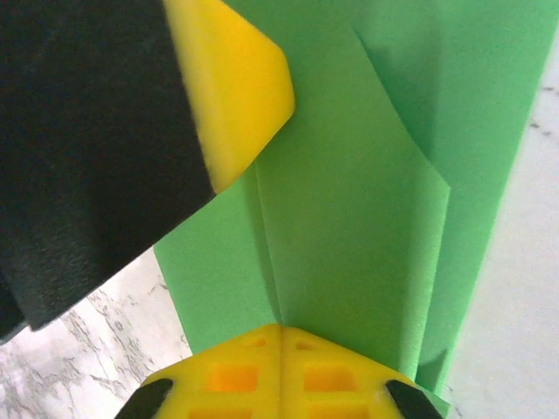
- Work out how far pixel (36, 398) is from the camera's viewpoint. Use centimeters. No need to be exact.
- Depth: 20 centimeters.
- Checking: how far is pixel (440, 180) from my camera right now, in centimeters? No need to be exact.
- 7 centimeters, roughly.
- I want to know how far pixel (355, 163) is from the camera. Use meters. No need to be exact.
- Somewhere near 0.08 meters.
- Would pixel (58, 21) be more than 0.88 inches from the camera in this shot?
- yep
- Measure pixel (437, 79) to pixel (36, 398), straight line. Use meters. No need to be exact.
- Straight line: 0.26 meters.
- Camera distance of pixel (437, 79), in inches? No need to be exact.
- Roughly 3 inches.
